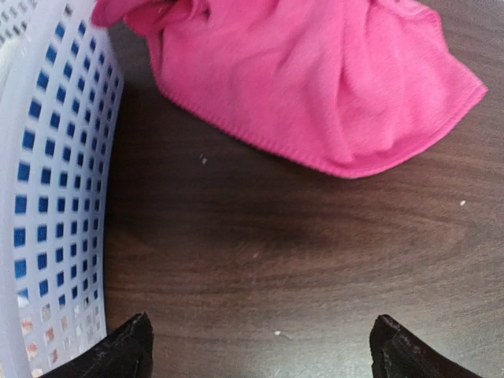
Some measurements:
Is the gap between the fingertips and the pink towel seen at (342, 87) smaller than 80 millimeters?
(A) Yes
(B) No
B
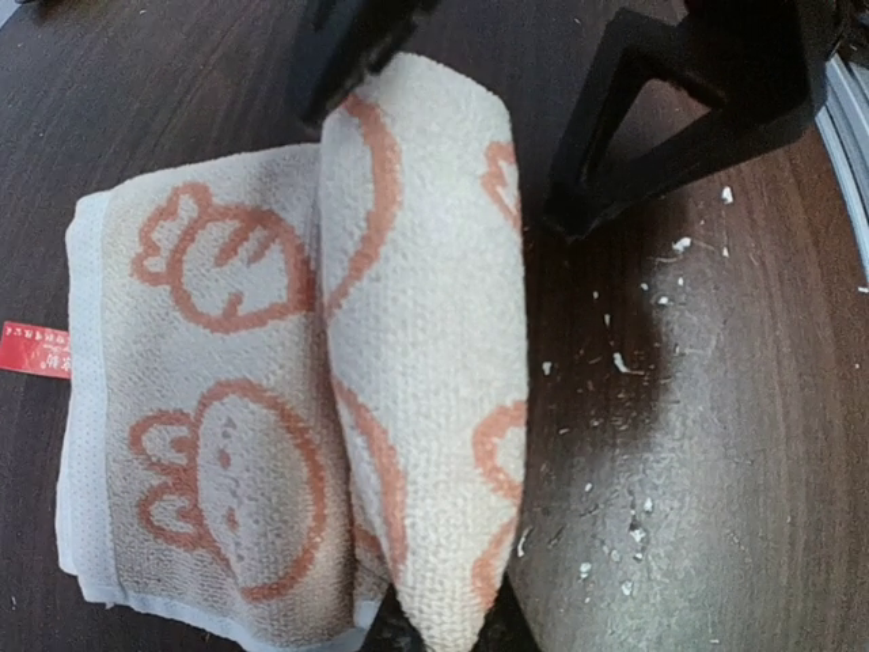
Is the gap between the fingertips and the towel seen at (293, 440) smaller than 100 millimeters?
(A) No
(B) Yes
B
